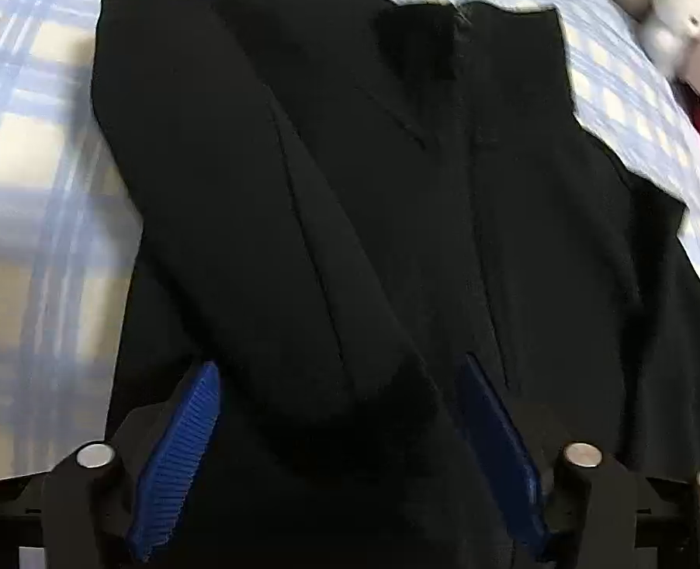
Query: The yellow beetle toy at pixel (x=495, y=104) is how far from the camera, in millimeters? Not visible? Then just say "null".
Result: null
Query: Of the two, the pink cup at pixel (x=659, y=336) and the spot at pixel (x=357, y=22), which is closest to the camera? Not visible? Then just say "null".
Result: null
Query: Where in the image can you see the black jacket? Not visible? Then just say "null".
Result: (x=453, y=204)
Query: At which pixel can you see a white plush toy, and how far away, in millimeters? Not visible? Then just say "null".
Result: (x=682, y=6), 402 millimeters
